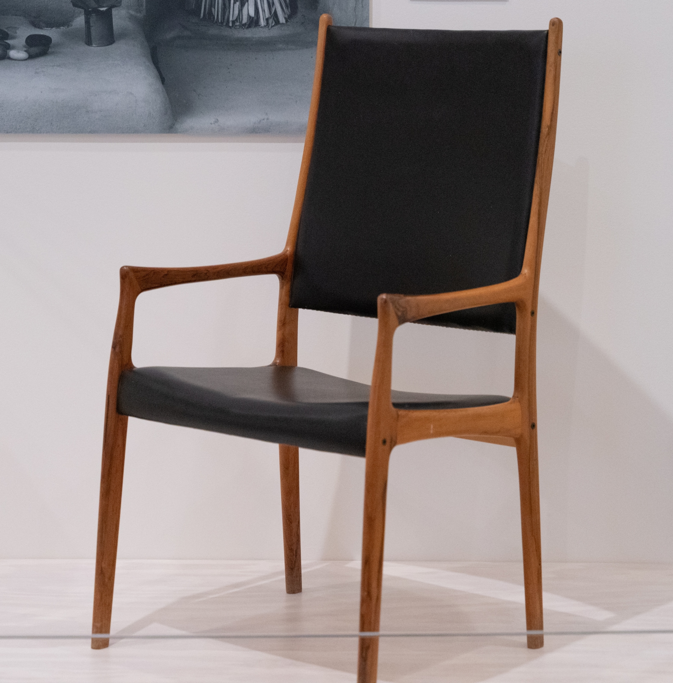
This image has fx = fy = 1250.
Q1. Can you see whether the spot at (577, 298) or the chair armrest near (170, 278) is farther from the camera?
A1. The spot at (577, 298).

Q2. Please determine whether the spot at (468, 62) is closer to the camera than the spot at (168, 517). Return a boolean.
A2. True

Q3. How far from the camera would you say the black leather backrest near (421, 168) is? [m]
A3. About 2.14m.

Q4. So how far is the spot at (468, 62) from the black leather backrest near (421, 168)? [m]
A4. About 0.19m.

Q5. Compute the depth of the spot at (589, 360) in camera coordinates. [m]
A5. About 2.43m.

Q6. The spot at (168, 517) and the chair armrest near (170, 278): distance? [m]
A6. About 0.61m.

